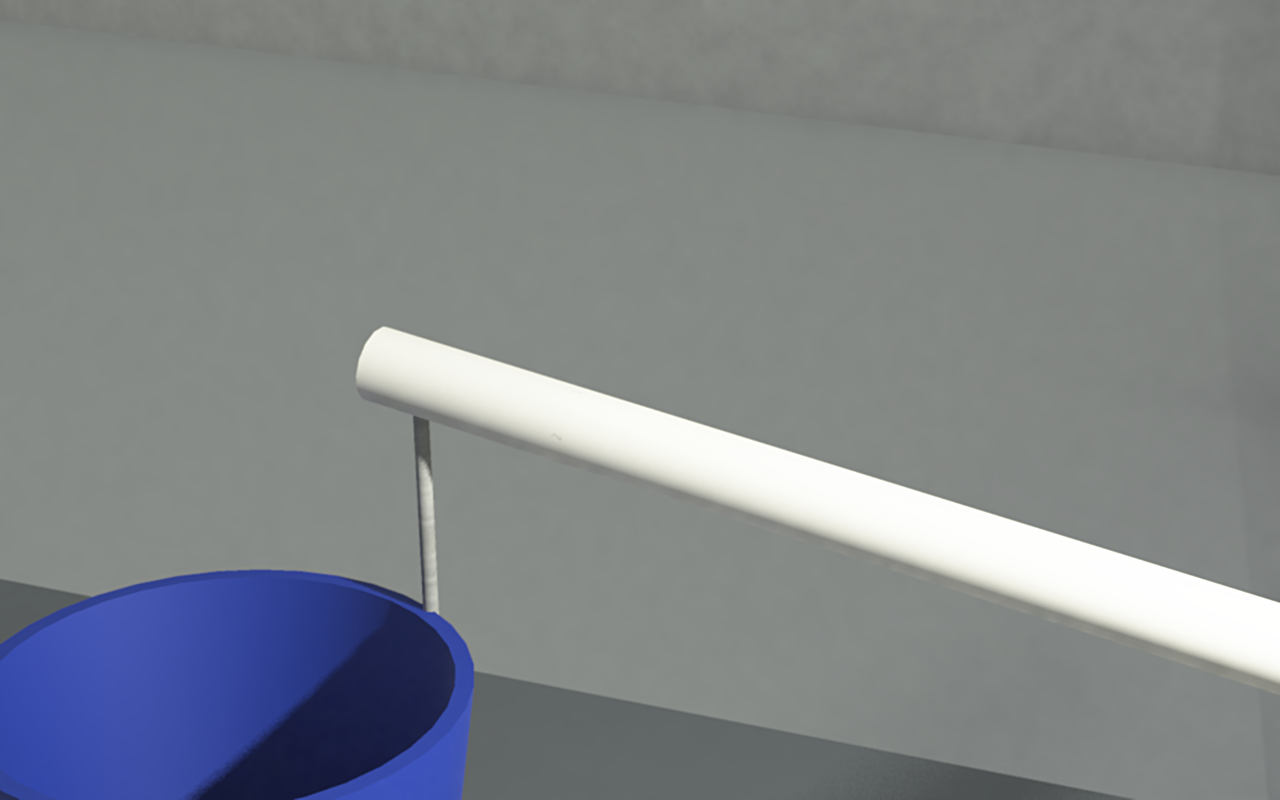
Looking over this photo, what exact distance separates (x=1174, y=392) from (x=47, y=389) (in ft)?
4.48

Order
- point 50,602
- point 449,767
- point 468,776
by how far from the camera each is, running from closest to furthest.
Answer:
1. point 449,767
2. point 468,776
3. point 50,602

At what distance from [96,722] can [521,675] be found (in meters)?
2.00

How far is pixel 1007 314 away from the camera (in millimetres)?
3281

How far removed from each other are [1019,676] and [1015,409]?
647mm

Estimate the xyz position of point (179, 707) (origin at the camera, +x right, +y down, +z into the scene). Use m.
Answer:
(-0.081, 0.054, 0.444)

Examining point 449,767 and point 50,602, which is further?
point 50,602

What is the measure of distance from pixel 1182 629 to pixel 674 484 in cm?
8.0

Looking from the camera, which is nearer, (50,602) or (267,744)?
(267,744)

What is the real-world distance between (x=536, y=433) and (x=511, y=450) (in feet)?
8.24

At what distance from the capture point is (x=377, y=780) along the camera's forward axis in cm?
37.9

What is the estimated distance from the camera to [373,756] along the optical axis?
442mm

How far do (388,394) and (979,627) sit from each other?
213.2cm

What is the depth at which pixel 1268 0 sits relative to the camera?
3.71m

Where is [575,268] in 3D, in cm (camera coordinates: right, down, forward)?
(-8.8, -18.0, 346.4)

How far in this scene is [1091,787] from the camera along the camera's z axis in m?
2.22

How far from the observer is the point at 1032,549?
0.37 metres

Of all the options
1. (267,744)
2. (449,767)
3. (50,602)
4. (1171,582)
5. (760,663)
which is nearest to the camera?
(1171,582)

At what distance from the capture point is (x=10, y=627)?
1.07 meters

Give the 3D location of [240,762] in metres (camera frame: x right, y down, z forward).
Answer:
(-0.071, 0.064, 0.449)

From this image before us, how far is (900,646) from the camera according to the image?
2.46 metres

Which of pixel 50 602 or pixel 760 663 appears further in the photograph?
pixel 760 663

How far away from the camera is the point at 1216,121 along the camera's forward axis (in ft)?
12.49
